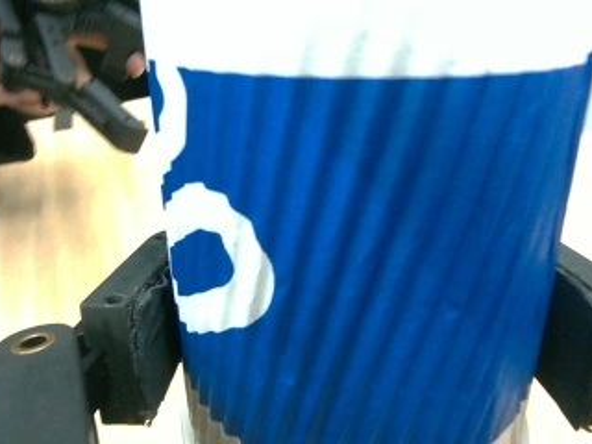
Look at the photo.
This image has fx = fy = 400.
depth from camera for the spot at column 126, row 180 Around 39.4 centimeters.
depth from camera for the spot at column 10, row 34 Around 21.0 centimeters.
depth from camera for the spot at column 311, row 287 Around 5.4 centimeters.
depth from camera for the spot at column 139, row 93 Around 54.8 centimeters.
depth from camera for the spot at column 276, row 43 Around 4.4 centimeters.
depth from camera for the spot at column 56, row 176 Around 40.0 centimeters.
